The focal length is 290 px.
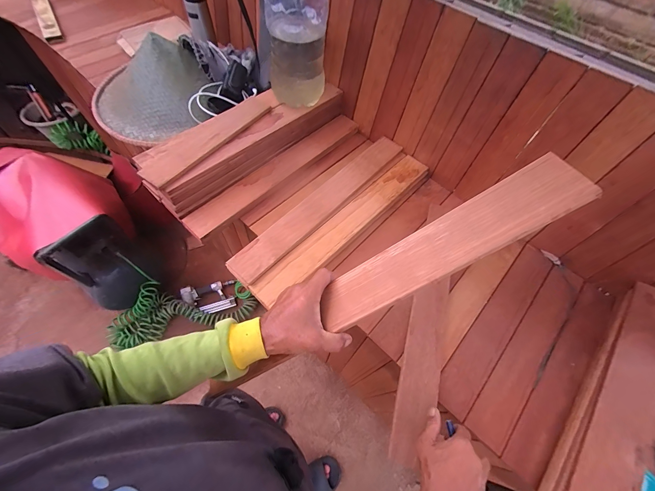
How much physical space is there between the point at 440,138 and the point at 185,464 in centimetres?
71.2

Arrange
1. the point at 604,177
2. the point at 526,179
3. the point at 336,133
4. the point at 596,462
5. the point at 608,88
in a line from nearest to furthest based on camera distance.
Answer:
1. the point at 526,179
2. the point at 596,462
3. the point at 608,88
4. the point at 604,177
5. the point at 336,133

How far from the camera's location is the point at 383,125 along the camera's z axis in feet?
2.475

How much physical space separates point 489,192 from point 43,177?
1282 millimetres

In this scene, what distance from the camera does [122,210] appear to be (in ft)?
4.032

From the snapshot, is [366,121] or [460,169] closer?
[460,169]

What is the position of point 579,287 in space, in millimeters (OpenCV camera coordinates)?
(531, 90, 612)

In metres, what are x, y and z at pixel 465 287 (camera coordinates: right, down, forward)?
(0.283, 0.086, 0.598)

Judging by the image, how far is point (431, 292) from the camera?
22.31 inches

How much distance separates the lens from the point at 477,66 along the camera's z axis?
1.788 feet

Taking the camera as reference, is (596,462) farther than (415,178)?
No

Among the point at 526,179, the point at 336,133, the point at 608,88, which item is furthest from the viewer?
the point at 336,133

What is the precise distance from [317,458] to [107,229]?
45.82 inches

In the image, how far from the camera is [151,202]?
57.48 inches

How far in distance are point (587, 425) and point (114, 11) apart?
1868 mm

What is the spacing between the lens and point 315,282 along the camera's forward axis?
14.30 inches

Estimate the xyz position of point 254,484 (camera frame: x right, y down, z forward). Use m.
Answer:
(-0.073, 0.240, 0.291)

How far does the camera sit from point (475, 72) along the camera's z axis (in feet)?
1.816

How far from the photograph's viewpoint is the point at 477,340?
0.546m

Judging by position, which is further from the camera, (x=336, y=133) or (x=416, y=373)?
(x=336, y=133)

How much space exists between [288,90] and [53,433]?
0.723 meters

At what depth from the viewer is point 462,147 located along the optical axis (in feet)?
2.130

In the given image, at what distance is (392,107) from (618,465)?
748 millimetres
